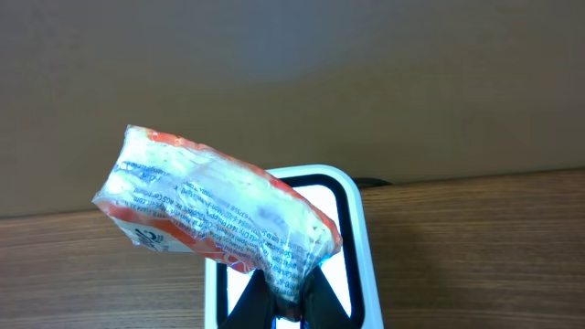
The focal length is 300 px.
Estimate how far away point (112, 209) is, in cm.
8.3
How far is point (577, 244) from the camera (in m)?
0.22
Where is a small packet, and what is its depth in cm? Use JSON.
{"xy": [192, 201], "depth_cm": 8.3}
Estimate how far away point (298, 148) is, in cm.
23.6
